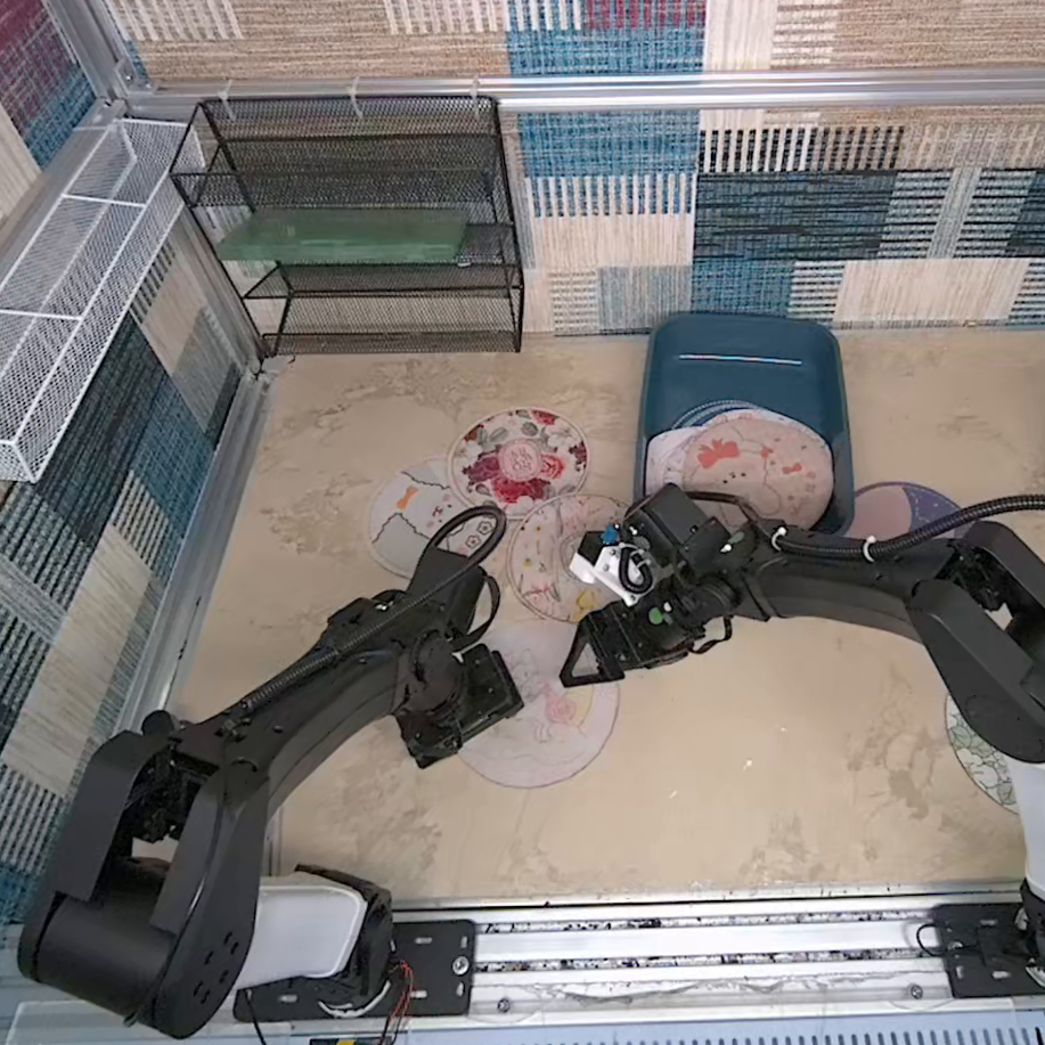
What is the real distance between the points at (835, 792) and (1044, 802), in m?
0.29
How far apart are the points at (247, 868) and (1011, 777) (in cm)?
48.1
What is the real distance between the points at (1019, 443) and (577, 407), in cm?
57.9
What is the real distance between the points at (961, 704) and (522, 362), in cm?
79.4
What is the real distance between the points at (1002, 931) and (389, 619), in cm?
59.8
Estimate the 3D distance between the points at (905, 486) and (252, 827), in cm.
83.4
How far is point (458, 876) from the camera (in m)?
0.80
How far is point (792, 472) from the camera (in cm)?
105.4
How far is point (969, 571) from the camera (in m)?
0.57
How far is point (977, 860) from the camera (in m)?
0.81
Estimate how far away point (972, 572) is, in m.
0.57
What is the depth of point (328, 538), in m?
1.04
